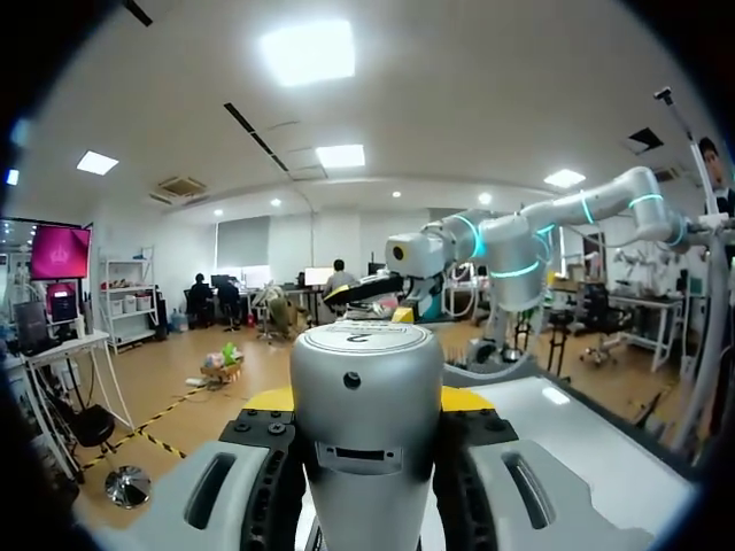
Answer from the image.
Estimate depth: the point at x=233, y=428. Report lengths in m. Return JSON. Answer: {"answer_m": 0.061}
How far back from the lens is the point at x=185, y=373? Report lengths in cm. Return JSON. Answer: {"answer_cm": 199.9}
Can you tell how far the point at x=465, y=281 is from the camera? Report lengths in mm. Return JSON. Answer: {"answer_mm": 4896}
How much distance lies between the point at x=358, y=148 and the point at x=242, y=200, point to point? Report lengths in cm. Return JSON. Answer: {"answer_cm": 243.8}
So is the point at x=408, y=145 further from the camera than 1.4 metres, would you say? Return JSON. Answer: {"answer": true}
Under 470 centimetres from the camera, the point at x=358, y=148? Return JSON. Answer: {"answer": true}
